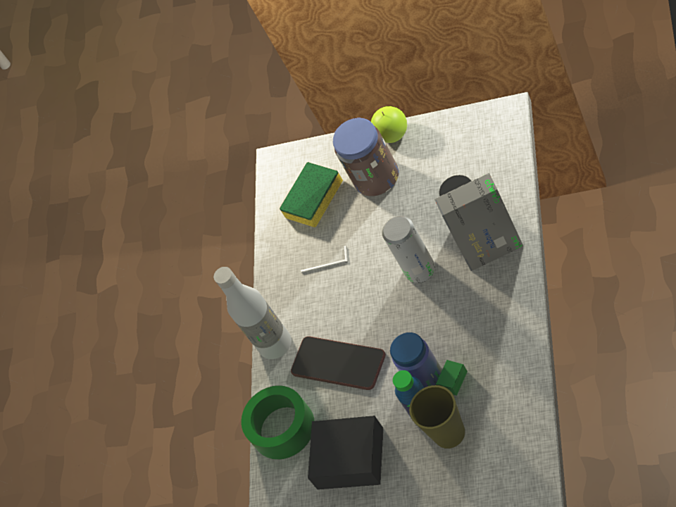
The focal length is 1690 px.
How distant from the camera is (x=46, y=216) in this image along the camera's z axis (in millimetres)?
4248

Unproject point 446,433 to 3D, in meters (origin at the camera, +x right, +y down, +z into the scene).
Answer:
(0.165, 0.273, 2.567)

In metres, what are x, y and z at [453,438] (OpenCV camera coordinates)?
(0.177, 0.283, 2.592)

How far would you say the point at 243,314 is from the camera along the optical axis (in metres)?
2.698

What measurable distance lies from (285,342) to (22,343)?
1433 millimetres

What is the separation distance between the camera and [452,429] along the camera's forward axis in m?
2.569

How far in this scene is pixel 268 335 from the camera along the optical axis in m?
2.757

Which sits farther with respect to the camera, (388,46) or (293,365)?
(388,46)

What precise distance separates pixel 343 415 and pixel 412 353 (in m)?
0.181

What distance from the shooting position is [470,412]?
8.671 ft

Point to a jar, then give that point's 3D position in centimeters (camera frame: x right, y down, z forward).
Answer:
(415, 358), at (12.0, 16.2, 260.7)

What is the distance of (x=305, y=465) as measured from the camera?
2691mm

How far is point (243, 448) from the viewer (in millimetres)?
3709

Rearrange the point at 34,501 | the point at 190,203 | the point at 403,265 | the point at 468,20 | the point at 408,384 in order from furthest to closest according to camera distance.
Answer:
the point at 190,203 → the point at 34,501 → the point at 468,20 → the point at 403,265 → the point at 408,384

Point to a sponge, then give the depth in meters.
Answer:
(311, 194), 2.927 meters

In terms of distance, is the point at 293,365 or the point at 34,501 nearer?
the point at 293,365

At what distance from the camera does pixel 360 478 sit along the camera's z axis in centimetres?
261.2

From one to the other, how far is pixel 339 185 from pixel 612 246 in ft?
3.060

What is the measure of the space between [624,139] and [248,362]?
3.234 feet
